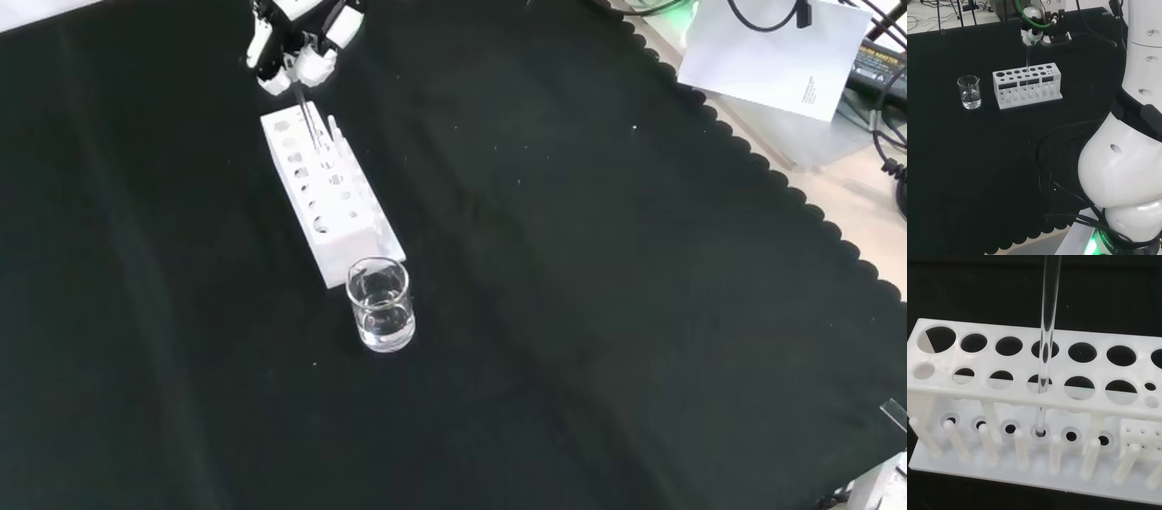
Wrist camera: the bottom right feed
Prompt: How far does the rack at 1098,399 lie from the point of view of this shot?
Response: ~223 mm

Prompt: Estimate depth: pixel 957,448.
Response: ~263 mm

Prompt: I need to know which of pixel 940,395 and pixel 1034,498 is farther from the camera.
Response: pixel 1034,498

Prompt: Does pixel 928,263 or pixel 1151,315 sit farther from the camera?
Response: pixel 928,263

Prompt: how far away is pixel 1071,426 from the camera in this shot
Response: ~304 mm

Prompt: Tell me the distance from the viewpoint to pixel 968,386.
Response: ~231 mm

